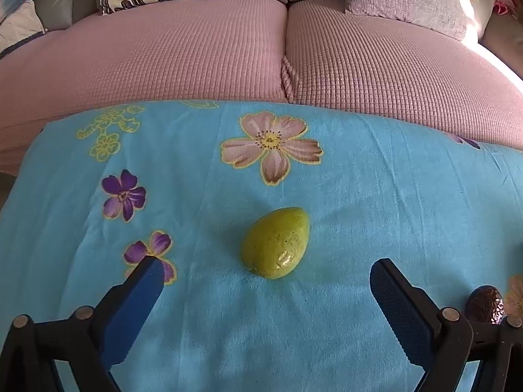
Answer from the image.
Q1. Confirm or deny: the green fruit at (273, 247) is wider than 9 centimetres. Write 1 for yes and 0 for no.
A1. 0

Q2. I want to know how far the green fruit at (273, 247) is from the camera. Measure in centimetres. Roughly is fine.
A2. Close to 15 centimetres.

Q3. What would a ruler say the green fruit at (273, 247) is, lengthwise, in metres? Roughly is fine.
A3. It comes to about 0.05 metres.

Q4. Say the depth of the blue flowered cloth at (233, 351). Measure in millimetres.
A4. It's 136 millimetres away.

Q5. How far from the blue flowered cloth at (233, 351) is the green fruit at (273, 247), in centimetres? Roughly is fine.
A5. Approximately 7 centimetres.

